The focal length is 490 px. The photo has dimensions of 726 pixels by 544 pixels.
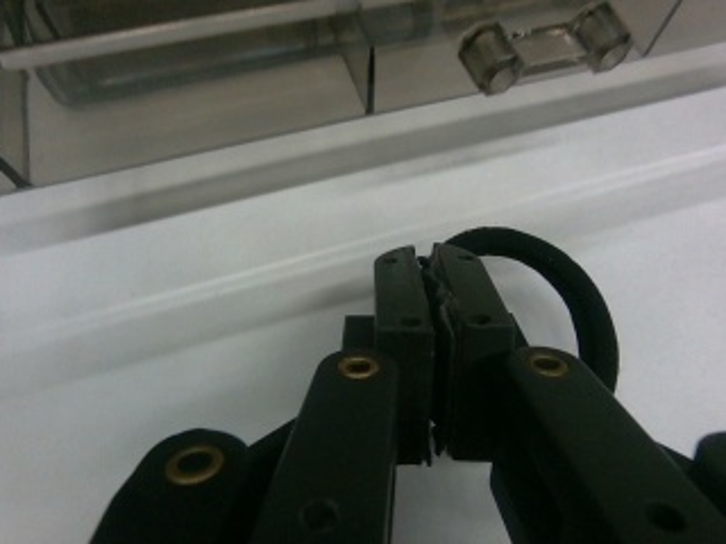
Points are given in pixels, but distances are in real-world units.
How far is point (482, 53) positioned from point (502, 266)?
0.051m

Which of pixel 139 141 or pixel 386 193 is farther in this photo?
pixel 386 193

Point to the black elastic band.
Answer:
[568,293]

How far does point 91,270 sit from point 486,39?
0.364 ft

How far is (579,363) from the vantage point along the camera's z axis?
0.073 m

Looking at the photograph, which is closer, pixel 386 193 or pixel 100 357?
pixel 100 357

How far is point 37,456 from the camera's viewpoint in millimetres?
109

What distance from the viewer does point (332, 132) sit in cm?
15.3

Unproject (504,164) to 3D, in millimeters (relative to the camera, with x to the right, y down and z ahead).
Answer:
(42, -32, 146)

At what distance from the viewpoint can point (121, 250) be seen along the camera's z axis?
133 millimetres

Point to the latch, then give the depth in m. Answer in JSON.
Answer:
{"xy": [547, 46], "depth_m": 0.100}

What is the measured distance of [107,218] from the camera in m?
0.138

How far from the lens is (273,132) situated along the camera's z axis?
10.9 centimetres

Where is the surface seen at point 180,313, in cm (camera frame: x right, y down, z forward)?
(-4.5, 1.0, 12.4)

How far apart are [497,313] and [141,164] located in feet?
0.261

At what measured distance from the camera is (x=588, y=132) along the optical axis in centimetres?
15.2

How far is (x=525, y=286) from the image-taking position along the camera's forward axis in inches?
4.52

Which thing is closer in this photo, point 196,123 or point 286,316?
point 196,123
